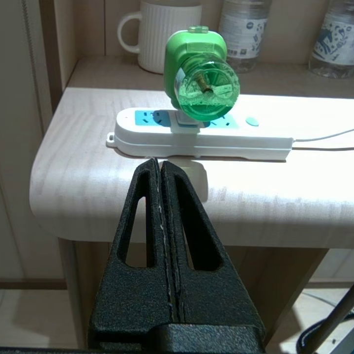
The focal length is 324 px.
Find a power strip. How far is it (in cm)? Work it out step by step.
Position in the image: (204, 139)
Edges: (114, 131), (291, 136)
Size in pixels = √((291 - 114)² + (136 - 131)²) = 177 px
Physical size ≈ 16.1 cm
Depth = focal length × physical size / size in pixels = 324 × 16.1 / 177 = 29.5 cm
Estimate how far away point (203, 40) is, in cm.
25.5
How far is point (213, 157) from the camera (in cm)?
30.6
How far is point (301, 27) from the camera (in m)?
0.514
